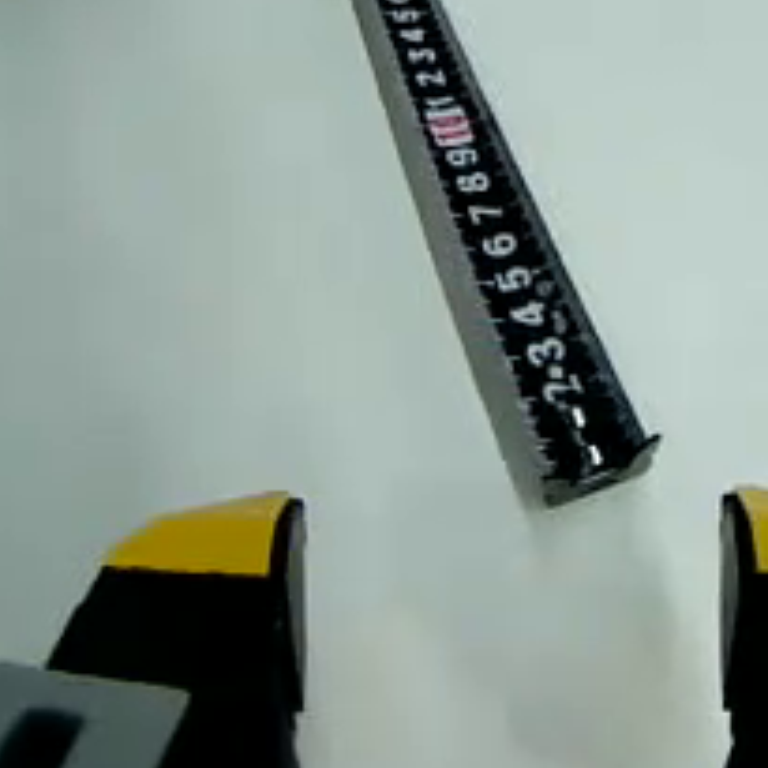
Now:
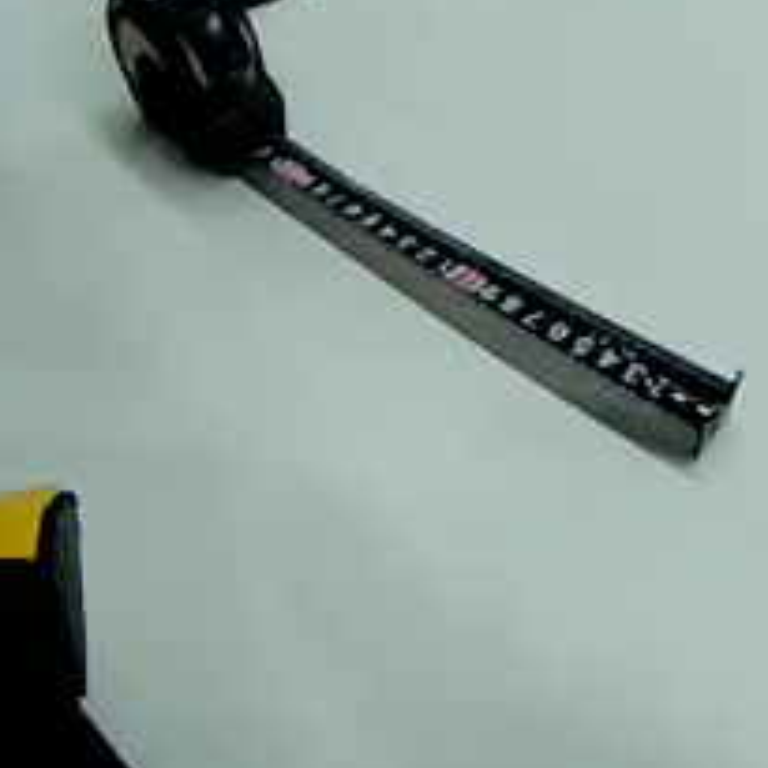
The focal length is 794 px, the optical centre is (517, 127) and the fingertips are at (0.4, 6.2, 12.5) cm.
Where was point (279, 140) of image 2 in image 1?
out of view
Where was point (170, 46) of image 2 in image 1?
out of view
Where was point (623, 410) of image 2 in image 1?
[507, 392]
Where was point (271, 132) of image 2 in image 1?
out of view
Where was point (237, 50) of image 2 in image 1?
out of view
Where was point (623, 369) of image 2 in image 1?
[538, 337]
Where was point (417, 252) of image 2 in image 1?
[422, 72]
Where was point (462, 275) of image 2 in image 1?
[450, 120]
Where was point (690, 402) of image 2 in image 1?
[586, 433]
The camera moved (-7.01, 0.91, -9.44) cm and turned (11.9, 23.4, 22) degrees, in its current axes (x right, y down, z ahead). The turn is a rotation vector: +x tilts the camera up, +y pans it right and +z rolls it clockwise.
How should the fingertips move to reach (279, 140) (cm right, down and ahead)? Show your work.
In image 1: out of view, so can't triangulate
Depth ≈ 34.0 cm
Right of the camera ≈ -10.5 cm
Down from the camera ≈ 0.6 cm
From the fingertips = (right, down, depth) - fingertips = (-10.5, 0.6, 34.0) - (0.4, 6.2, 12.5) = (-10.9, -5.6, 21.5) cm
Between the fingers? no
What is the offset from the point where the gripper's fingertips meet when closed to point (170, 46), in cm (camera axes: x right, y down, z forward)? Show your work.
In image 1: out of view, so can't triangulate
Depth ≈ 30.7 cm
Right of the camera ≈ -14.4 cm
Down from the camera ≈ -3.4 cm
From the fingertips = (right, down, depth) - fingertips = (-14.4, -3.4, 30.7) - (0.4, 6.2, 12.5) = (-14.8, -9.6, 18.2) cm
Between the fingers? no
